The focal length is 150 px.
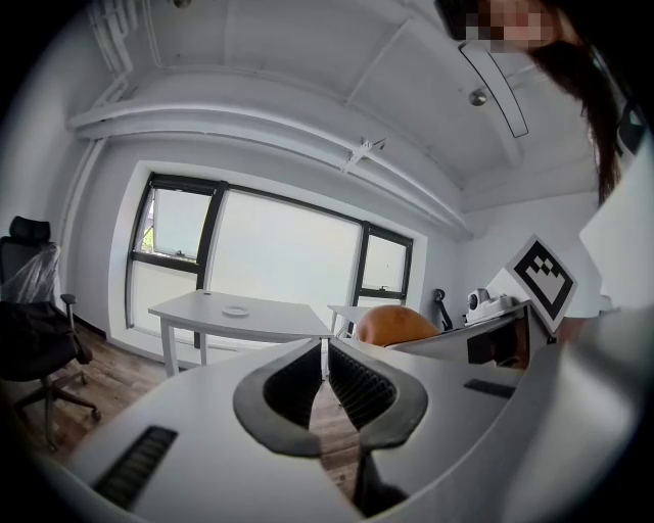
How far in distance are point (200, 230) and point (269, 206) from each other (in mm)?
742

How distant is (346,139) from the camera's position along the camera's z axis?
0.900m

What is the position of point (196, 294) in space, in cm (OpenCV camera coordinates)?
(-86.2, 22.2, 82.8)

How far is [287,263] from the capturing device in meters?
1.565

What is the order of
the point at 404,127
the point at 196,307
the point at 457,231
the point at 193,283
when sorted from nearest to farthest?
1. the point at 196,307
2. the point at 193,283
3. the point at 404,127
4. the point at 457,231

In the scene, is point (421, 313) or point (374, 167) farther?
point (421, 313)

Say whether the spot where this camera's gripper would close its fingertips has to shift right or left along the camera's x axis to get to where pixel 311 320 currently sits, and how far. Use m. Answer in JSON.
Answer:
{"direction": "left", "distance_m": 0.102}

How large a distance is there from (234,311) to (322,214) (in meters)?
1.311

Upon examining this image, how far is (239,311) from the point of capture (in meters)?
0.759

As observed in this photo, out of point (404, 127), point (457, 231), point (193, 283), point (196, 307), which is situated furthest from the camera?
point (457, 231)

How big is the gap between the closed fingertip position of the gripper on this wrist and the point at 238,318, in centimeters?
74.1

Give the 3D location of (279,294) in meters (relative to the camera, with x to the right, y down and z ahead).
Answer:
(-0.493, 0.347, 1.533)

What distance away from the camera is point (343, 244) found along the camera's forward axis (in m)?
1.799

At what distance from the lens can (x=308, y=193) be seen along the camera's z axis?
53.35 inches

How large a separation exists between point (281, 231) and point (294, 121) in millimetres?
1003

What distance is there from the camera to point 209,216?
3.958ft

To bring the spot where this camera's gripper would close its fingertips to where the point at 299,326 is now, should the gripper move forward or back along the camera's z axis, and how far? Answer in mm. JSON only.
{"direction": "forward", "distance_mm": 628}

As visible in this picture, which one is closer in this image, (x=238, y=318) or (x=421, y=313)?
(x=238, y=318)

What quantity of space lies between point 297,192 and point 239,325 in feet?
3.990

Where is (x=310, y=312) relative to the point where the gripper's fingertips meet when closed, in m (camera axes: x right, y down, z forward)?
(-0.127, 0.300, 0.924)

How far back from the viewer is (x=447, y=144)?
1.625m

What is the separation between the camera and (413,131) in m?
1.625

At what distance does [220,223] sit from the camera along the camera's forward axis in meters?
1.308

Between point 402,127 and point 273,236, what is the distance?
2.278m

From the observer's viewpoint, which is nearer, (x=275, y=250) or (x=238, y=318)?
(x=238, y=318)

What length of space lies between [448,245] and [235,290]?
301.5 centimetres

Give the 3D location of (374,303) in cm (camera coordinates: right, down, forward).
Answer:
(61.7, 55.9, 192.7)
